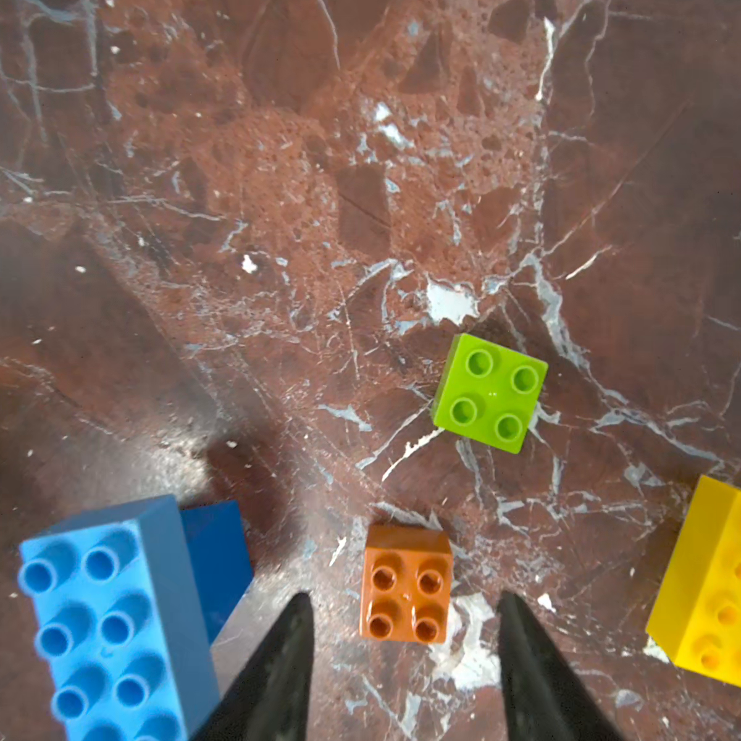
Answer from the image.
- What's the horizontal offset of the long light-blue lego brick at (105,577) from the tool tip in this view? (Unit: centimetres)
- Estimate: 7.6 cm left.
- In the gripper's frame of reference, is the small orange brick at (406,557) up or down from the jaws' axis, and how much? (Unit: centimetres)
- It's 3.3 cm down in the gripper's frame.
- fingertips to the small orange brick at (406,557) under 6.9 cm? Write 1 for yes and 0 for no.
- 1
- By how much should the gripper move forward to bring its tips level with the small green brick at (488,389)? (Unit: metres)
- 0.064 m ahead.
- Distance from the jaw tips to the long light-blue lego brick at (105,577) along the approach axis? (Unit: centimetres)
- Estimated 1.0 cm.
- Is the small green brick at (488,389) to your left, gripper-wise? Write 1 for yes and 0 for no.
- 0
